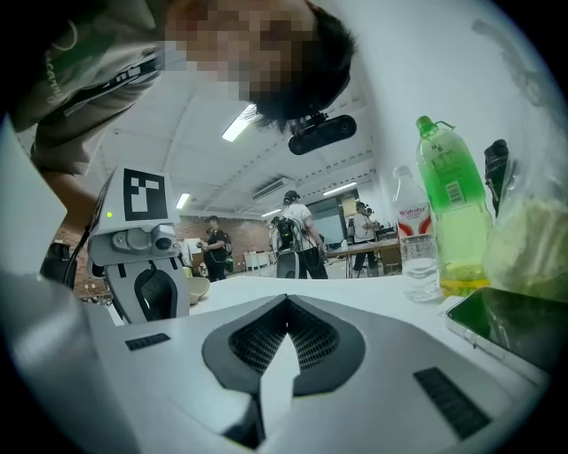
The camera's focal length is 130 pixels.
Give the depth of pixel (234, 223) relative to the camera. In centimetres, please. 472.7
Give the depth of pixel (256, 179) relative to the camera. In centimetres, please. 367.8
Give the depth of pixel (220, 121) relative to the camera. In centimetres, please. 165.9
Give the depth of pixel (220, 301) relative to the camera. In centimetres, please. 32.4
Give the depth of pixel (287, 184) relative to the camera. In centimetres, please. 382.6
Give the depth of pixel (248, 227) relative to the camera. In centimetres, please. 482.3
